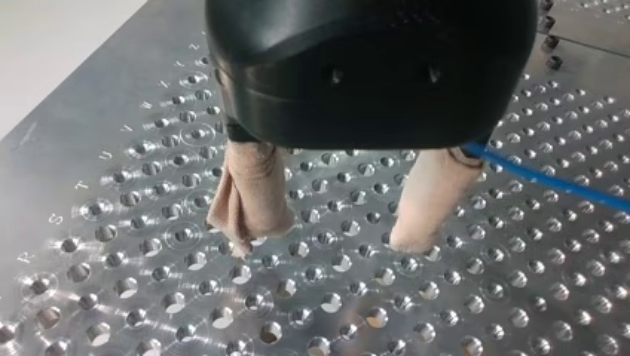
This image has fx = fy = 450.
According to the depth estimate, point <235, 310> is 7.2 inches from the camera.
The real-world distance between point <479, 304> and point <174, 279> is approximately 5.2 inches.
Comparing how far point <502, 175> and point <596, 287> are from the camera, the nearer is point <596, 287>.
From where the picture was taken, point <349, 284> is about 7.8 inches away.
